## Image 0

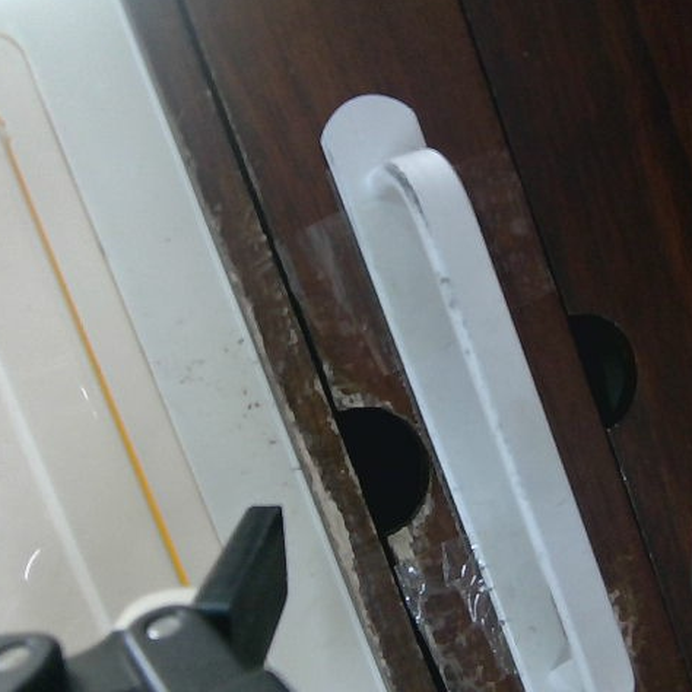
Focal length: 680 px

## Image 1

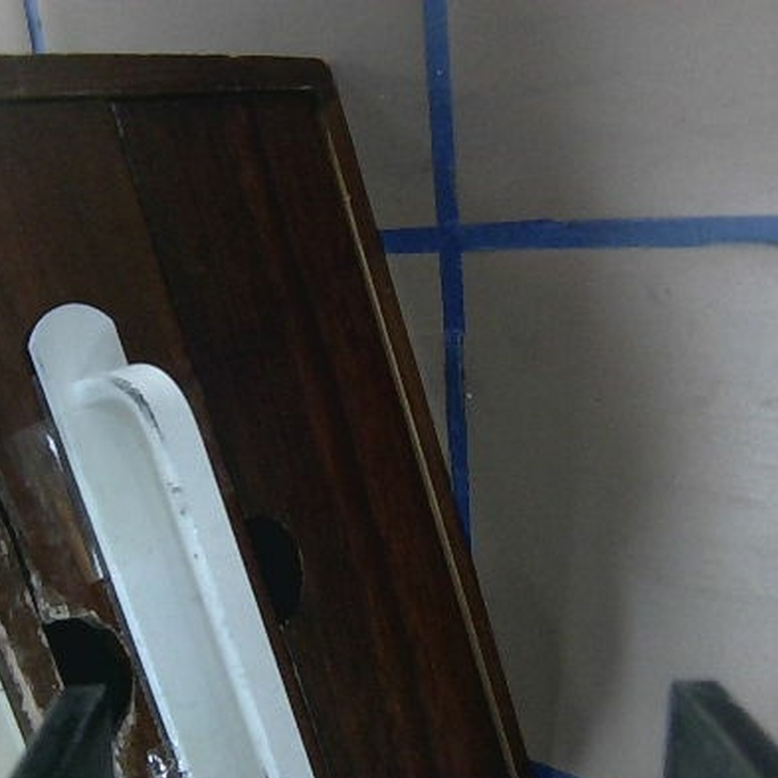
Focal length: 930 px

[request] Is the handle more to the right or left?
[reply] left
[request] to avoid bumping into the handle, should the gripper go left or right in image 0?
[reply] left
